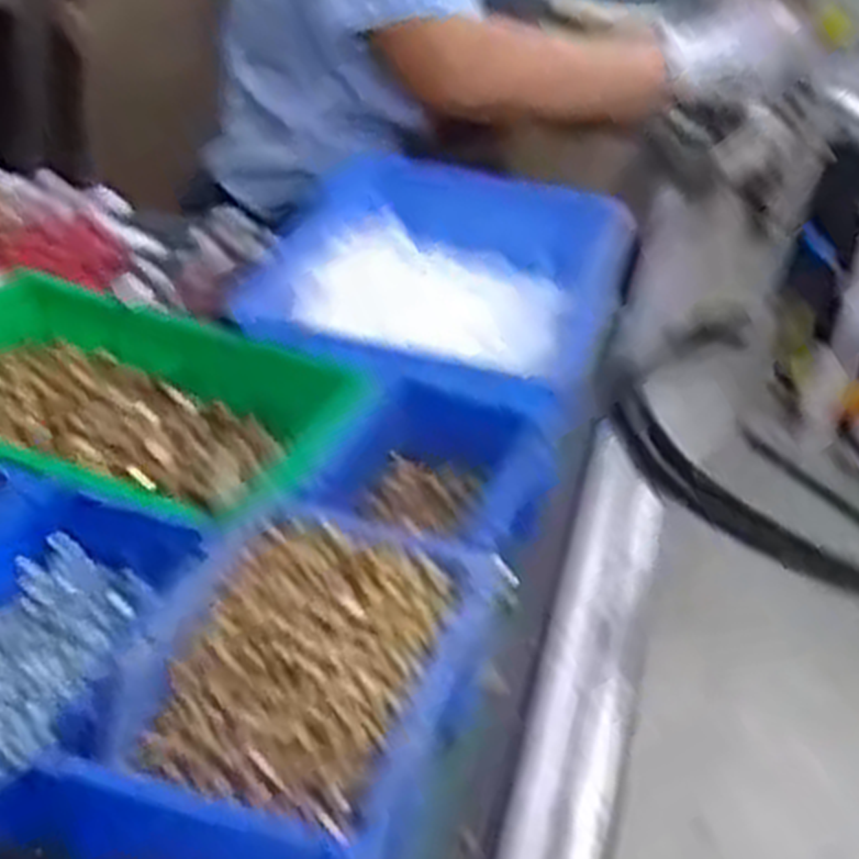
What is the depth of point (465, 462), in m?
0.740
